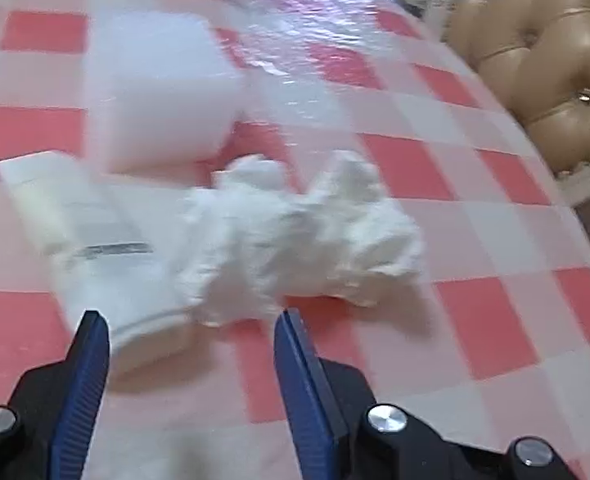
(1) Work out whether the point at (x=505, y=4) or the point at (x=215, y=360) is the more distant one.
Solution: The point at (x=505, y=4)
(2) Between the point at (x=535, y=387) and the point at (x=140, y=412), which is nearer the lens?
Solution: The point at (x=140, y=412)
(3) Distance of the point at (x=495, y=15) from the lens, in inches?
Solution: 26.5 inches
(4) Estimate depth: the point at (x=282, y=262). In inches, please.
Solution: 6.9 inches
